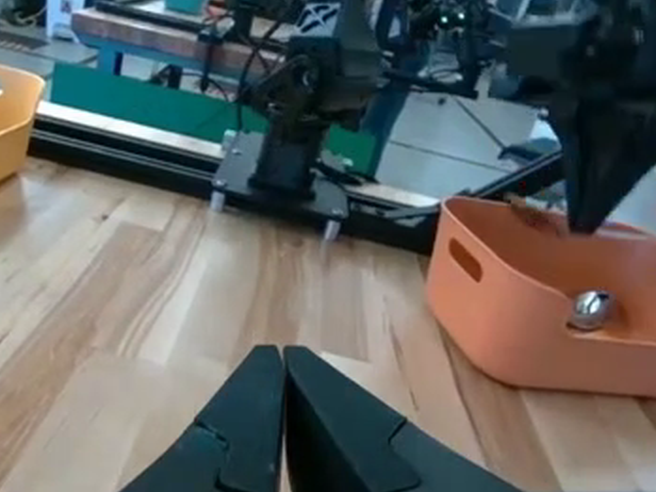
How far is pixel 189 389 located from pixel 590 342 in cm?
24.4

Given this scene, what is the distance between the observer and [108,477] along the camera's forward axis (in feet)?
0.817

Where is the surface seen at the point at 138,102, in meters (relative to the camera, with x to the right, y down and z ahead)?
(-0.472, -0.358, 1.478)

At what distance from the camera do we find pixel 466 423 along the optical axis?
1.199 feet

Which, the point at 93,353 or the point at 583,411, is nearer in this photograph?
the point at 93,353

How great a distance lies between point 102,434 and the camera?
10.63 inches

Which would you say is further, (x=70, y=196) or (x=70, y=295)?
(x=70, y=196)

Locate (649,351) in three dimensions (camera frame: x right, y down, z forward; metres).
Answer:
(0.197, 0.066, 0.413)

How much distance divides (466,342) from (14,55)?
14.352 feet

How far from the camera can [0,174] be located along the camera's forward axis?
0.460 m

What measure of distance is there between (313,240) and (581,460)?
0.270 meters

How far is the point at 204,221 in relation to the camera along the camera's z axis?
1.698ft

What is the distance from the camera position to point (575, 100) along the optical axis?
41.0cm

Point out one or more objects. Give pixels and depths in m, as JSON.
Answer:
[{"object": "bowl", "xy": [589, 310], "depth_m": 0.515}]

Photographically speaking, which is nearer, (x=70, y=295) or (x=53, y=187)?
(x=70, y=295)

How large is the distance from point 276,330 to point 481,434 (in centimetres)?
13.5

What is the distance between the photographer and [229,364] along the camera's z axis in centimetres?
34.8

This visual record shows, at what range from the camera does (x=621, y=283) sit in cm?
53.9
